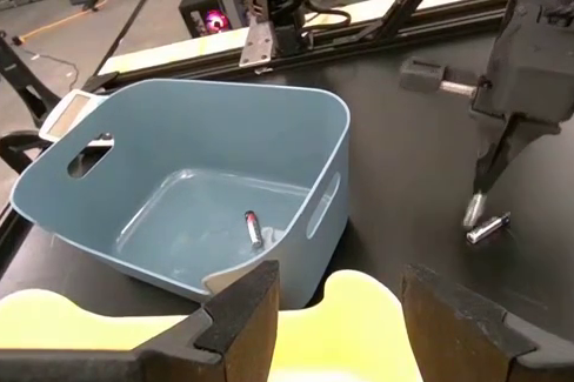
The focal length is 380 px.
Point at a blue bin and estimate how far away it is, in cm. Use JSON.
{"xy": [228, 148], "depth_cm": 42.6}
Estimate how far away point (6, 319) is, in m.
0.243
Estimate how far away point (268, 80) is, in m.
0.580
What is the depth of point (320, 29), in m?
0.605
